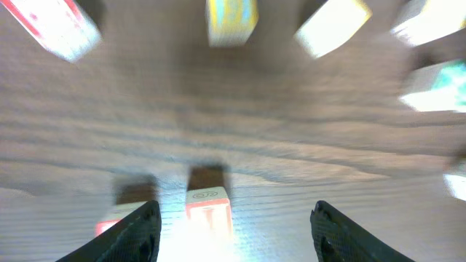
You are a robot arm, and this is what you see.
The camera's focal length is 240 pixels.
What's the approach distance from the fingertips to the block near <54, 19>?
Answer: 85 mm
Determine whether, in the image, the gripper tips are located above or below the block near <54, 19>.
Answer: Below
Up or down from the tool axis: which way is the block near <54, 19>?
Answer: Up
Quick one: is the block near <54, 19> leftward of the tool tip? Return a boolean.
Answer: True
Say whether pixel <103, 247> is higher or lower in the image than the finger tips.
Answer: Lower
